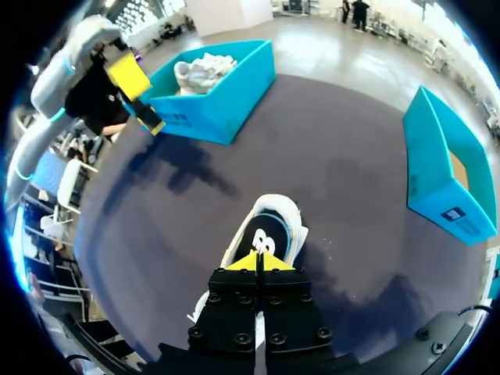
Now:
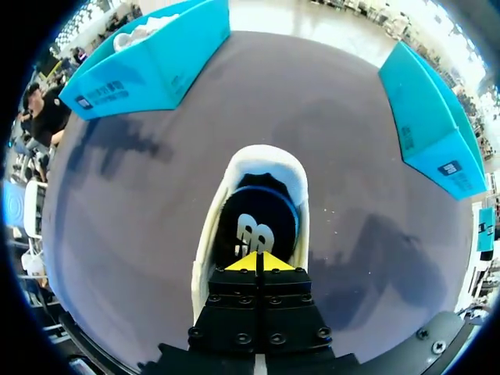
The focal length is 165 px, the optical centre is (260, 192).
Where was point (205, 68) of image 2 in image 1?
[254, 112]
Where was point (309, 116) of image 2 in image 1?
[330, 166]
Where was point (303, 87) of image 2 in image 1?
[330, 139]
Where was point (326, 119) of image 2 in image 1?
[343, 169]
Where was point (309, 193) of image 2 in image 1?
[318, 227]
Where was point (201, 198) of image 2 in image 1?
[240, 218]
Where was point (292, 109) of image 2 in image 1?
[317, 159]
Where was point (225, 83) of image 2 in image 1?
[268, 129]
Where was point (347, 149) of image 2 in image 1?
[356, 195]
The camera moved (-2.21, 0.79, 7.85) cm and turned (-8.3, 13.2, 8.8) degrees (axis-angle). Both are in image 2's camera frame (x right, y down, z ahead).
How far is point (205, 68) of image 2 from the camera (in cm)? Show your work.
Match in image 1: (254, 112)
Lens distortion: too large to triangulate
Depth: about 24.1 cm
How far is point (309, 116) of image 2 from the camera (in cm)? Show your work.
Match in image 1: (330, 166)
Lens distortion: too large to triangulate
Depth: about 22.2 cm
